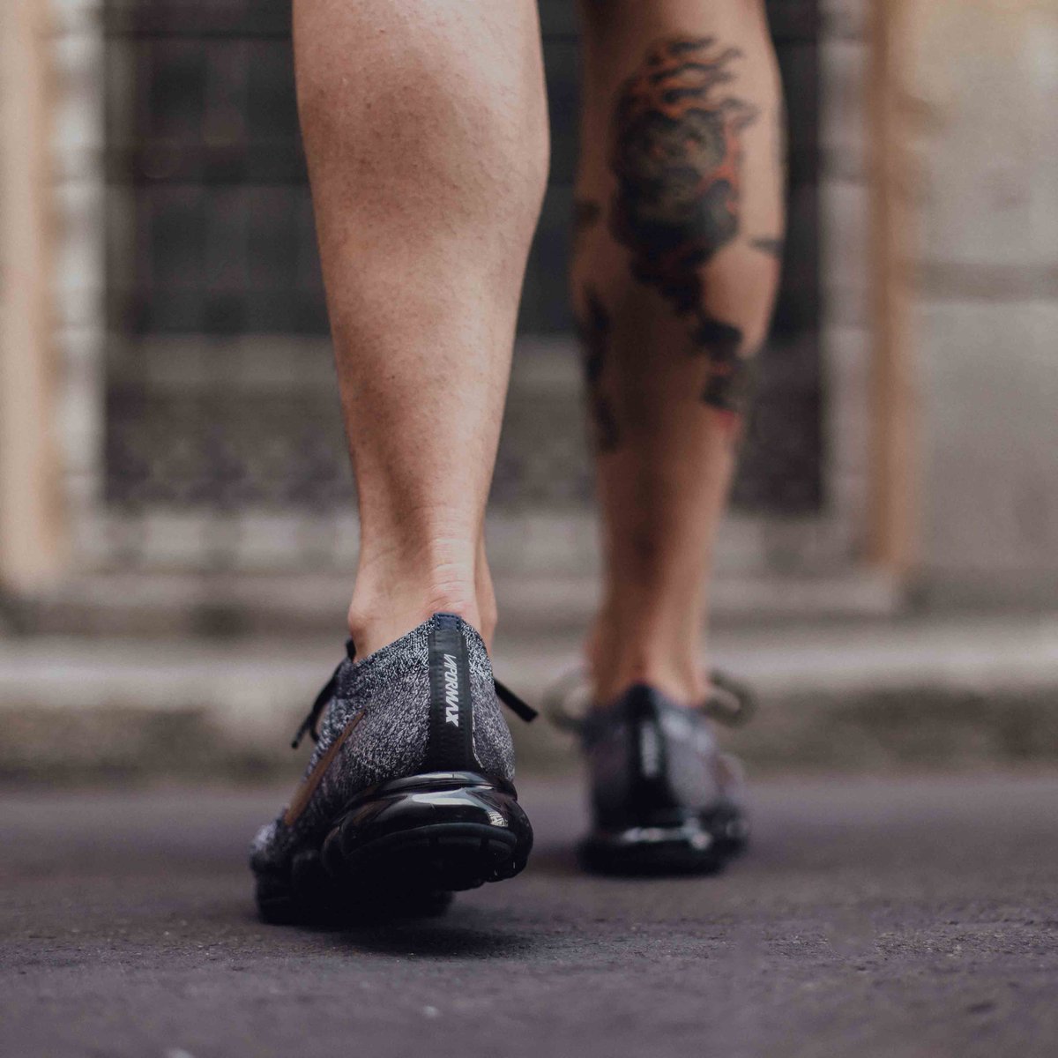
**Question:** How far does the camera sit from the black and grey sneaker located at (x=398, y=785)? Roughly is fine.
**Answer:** 860 mm.

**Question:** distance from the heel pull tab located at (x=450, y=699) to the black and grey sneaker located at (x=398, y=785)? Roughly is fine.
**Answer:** 45 mm.

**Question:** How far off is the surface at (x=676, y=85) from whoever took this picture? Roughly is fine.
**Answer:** 1235 mm.

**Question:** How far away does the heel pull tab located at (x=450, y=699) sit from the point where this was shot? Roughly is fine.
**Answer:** 878 mm.

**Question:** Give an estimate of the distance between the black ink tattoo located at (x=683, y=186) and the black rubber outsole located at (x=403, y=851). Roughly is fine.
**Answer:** 545 mm.

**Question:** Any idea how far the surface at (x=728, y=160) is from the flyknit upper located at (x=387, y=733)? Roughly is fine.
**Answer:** 518 mm.

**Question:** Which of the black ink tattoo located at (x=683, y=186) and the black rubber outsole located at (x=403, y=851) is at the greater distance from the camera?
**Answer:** The black ink tattoo.

